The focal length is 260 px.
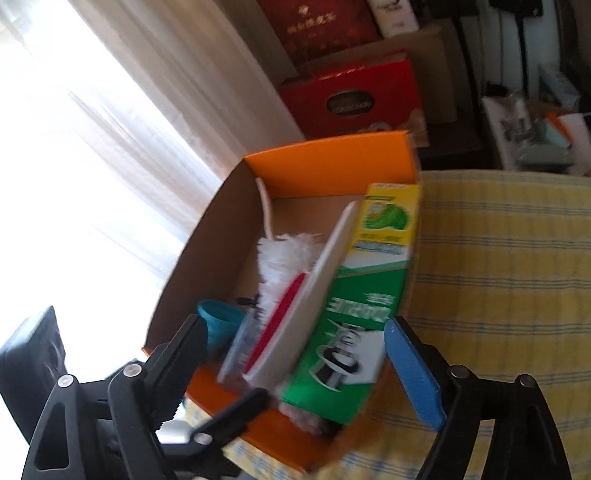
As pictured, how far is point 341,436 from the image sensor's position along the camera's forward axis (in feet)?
0.389

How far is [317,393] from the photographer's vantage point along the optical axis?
0.150 meters

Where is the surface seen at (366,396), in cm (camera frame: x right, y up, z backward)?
(4.4, -9.7, -13.8)

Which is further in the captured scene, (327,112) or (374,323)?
(327,112)

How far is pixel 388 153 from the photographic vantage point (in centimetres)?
25.4

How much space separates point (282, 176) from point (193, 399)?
0.295 meters

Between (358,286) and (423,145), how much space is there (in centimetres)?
52.7

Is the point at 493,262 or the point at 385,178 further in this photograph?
the point at 385,178

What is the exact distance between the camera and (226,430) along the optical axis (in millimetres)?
108

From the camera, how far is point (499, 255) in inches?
8.13

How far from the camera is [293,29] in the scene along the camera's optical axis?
460mm

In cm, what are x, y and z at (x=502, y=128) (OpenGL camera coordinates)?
(47.7, 26.2, -41.9)

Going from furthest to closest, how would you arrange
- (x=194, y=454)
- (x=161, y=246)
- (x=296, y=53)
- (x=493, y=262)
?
(x=296, y=53)
(x=161, y=246)
(x=493, y=262)
(x=194, y=454)

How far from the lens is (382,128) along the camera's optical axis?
0.559m

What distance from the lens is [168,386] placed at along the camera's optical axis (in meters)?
0.069

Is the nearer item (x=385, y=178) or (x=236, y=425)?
(x=236, y=425)

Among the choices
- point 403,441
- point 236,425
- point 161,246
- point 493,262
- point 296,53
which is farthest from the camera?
point 296,53

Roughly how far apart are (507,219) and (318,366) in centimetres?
25.0

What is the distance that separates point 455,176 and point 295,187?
0.729 feet

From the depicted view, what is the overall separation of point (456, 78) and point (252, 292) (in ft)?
2.972

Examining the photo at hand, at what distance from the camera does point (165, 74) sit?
0.876 feet

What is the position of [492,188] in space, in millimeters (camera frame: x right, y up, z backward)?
(236, 63, -244)

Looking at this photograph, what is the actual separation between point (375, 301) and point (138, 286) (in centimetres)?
45.0
